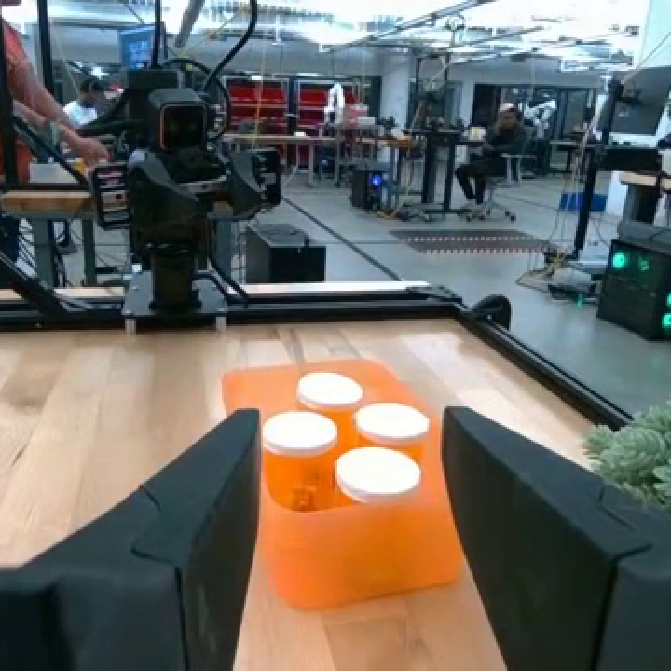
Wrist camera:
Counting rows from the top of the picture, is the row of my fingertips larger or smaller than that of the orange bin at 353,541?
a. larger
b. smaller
b. smaller
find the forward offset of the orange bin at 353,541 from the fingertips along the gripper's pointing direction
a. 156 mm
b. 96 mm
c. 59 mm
a. 156 mm
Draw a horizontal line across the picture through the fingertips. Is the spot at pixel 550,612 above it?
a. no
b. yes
a. no
